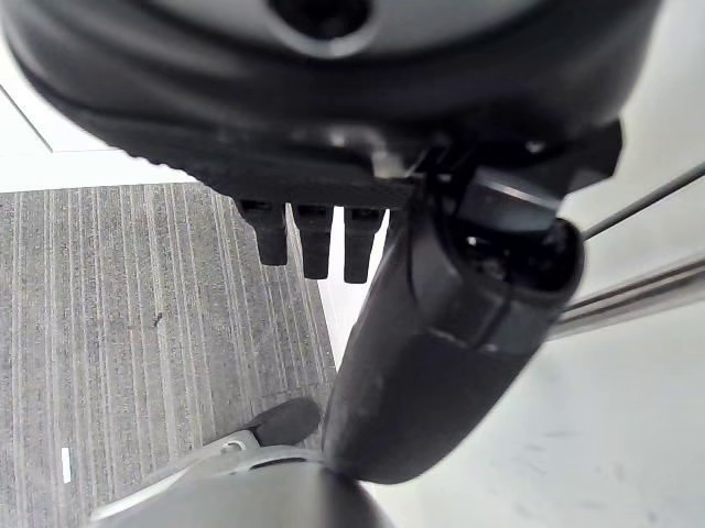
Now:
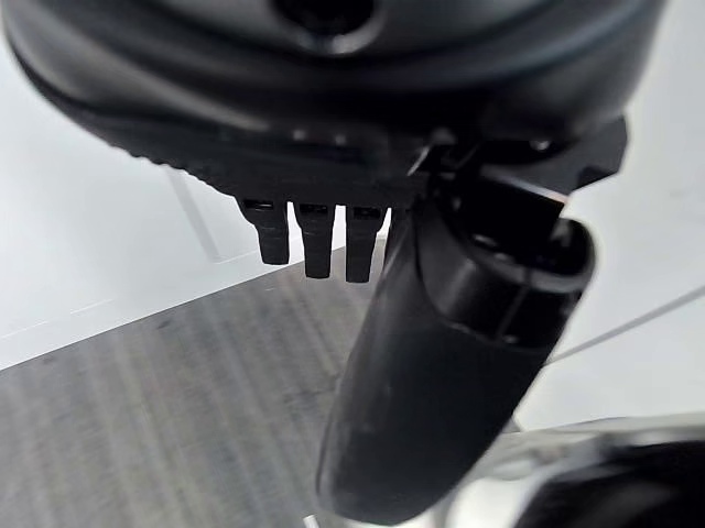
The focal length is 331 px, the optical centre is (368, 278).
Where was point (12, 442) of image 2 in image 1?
out of view
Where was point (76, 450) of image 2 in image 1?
out of view
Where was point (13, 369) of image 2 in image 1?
out of view
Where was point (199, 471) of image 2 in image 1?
out of view
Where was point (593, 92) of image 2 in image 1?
on the gripper
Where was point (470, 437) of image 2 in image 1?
on the gripper
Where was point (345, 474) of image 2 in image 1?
on the gripper
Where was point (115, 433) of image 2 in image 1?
out of view
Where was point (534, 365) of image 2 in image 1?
on the gripper
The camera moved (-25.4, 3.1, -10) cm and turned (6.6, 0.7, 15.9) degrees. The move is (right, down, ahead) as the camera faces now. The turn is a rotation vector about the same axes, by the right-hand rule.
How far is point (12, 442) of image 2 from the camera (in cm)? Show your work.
In image 1: out of view, so can't triangulate
Depth by eye ≈ 51.2 cm
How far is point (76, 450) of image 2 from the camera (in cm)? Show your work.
In image 1: out of view, so can't triangulate
Depth by eye ≈ 52.3 cm
